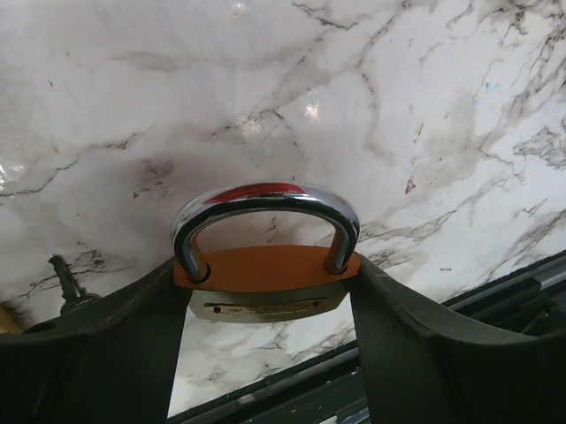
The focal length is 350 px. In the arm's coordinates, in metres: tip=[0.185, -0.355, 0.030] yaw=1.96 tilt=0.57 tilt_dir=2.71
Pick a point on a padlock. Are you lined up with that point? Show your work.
Padlock: pixel (270, 283)
Spot straight below the gripper: (270, 259)
Gap right in the image ≈ -0.011 m
Gap up in the image ≈ 0.011 m, ignoring height (the point only appears below the landing spot because of the viewpoint)
Image right, in the arm's axes = (cos(yaw), sin(yaw)) = (cos(1.96), sin(1.96)) = (-0.379, 0.925)
Image up, in the arm's axes = (-sin(yaw), cos(yaw)) = (-0.925, -0.379)
Move = gap right × image right + gap up × image up = -0.011 × (-0.379, 0.925) + 0.011 × (-0.925, -0.379) = (-0.006, -0.014) m
New position = tip + move = (0.185, -0.355) + (-0.006, -0.014) = (0.179, -0.369) m
Length of the move = √((-0.006)² + (-0.014)²) = 0.015 m
Lined up (within 0.02 m)? 0.015 < 0.02, so yes
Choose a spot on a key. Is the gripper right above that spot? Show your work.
Key: pixel (75, 296)
Spot straight below the gripper: (270, 259)
Gap right in the image ≈ -0.078 m
Gap up in the image ≈ -0.006 m
Image right, in the arm's axes = (cos(yaw), sin(yaw)) = (cos(1.96), sin(1.96)) = (-0.379, 0.925)
Image up, in the arm's axes = (-sin(yaw), cos(yaw)) = (-0.925, -0.379)
Move = gap right × image right + gap up × image up = -0.078 × (-0.379, 0.925) + (-0.006) × (-0.925, -0.379) = (0.035, -0.070) m
New position = tip + move = (0.185, -0.355) + (0.035, -0.070) = (0.220, -0.425) m
Length of the move = √(0.035² + (-0.070)²) = 0.078 m
Lined up (within 0.02 m)? 0.078 ≥ 0.02, so no
